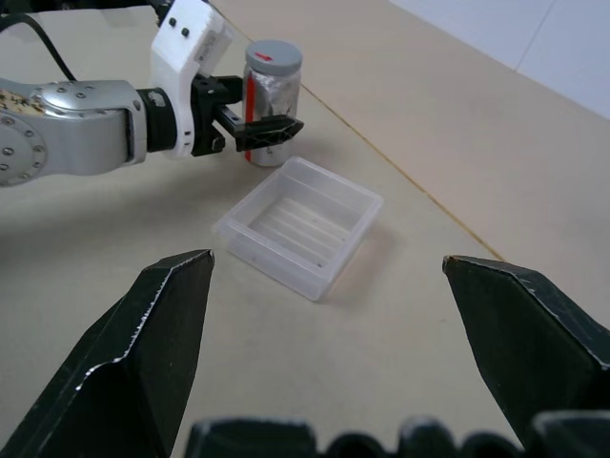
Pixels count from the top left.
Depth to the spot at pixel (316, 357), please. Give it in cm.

24.9 cm

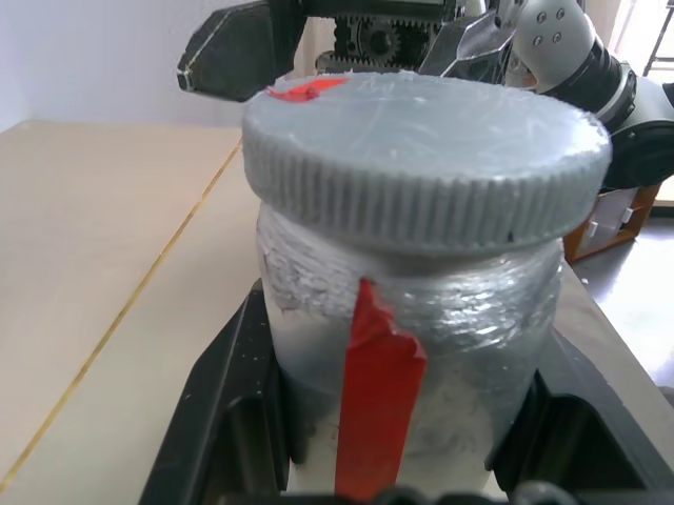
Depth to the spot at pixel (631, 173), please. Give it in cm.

29.2 cm

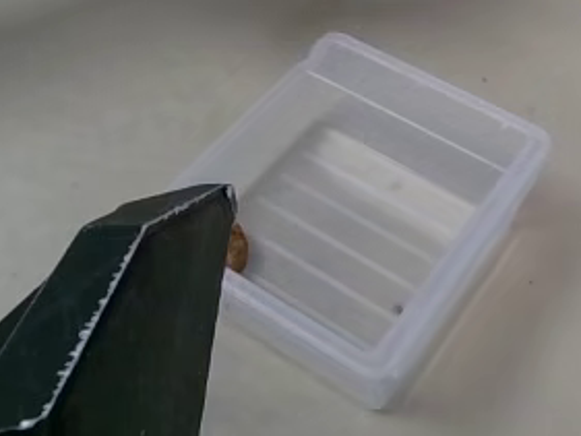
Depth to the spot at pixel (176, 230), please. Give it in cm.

8.7 cm

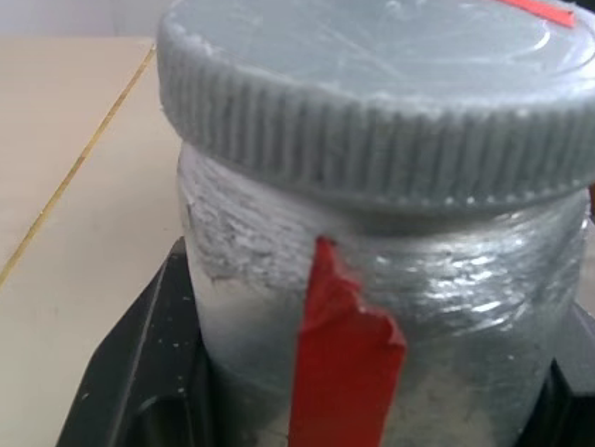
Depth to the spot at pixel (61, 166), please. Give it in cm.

41.2 cm

